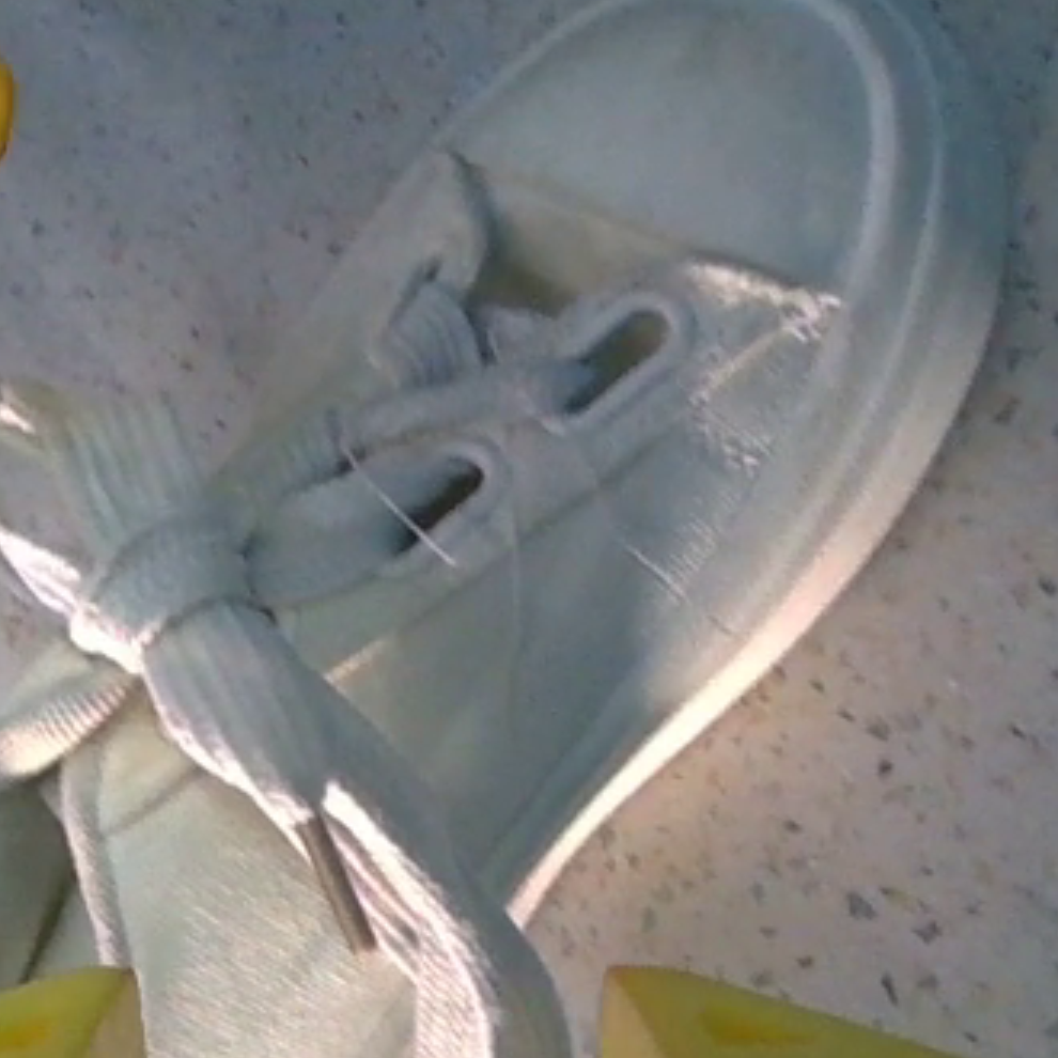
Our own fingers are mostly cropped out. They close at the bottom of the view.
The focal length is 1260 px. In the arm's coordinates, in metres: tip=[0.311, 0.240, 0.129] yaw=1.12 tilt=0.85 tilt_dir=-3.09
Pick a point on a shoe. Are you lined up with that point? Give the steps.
Shoe: pixel (626, 373)
Spot straight below the gripper: (742, 953)
Error right in the image ≈ 0.003 m
Error up in the image ≈ 0.076 m
Image right, in the arm's axes = (cos(yaw), sin(yaw)) = (cos(1.12), sin(1.12)) = (0.436, 0.900)
Image up, in the arm's axes = (-sin(yaw), cos(yaw)) = (-0.900, 0.436)
Move = error right × image right + error up × image up = 0.003 × (0.436, 0.900) + 0.076 × (-0.900, 0.436) = (-0.067, 0.036) m
Target = tip + move = (0.311, 0.240) + (-0.067, 0.036) = (0.244, 0.276) m
Length of the move = √((-0.067)² + 0.036²) = 0.076 m
Lined up (within 0.02 m)? 0.076 ≥ 0.02, so no
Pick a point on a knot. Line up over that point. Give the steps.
Knot: pixel (187, 565)
Spot straight below the gripper: (742, 953)
Error right in the image ≈ -0.043 m
Error up in the image ≈ 0.049 m
Image right, in the arm's axes = (cos(yaw), sin(yaw)) = (cos(1.12), sin(1.12)) = (0.436, 0.900)
Image up, in the arm's axes = (-sin(yaw), cos(yaw)) = (-0.900, 0.436)
Move = error right × image right + error up × image up = -0.043 × (0.436, 0.900) + 0.049 × (-0.900, 0.436) = (-0.063, -0.017) m
Target = tip + move = (0.311, 0.240) + (-0.063, -0.017) = (0.248, 0.223) m
Length of the move = √((-0.063)² + (-0.017)²) = 0.065 m
Lined up before the move (within 0.02 m)? 0.065 ≥ 0.02, so no
